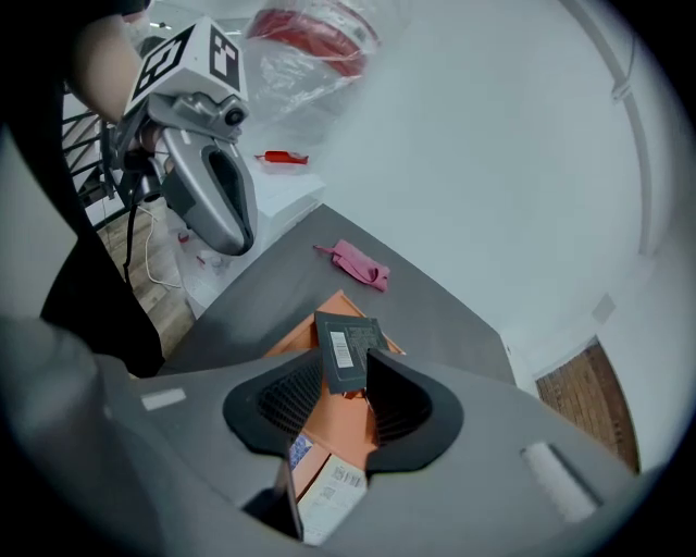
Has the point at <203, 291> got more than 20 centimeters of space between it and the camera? yes
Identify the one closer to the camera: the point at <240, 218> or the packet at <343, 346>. the point at <240, 218>
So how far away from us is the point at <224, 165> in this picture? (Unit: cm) 11.0 centimeters
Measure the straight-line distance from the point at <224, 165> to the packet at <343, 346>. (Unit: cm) 19.8 centimeters
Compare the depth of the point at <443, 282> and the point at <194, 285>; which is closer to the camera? the point at <194, 285>
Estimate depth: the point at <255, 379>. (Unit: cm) 6.7 centimeters
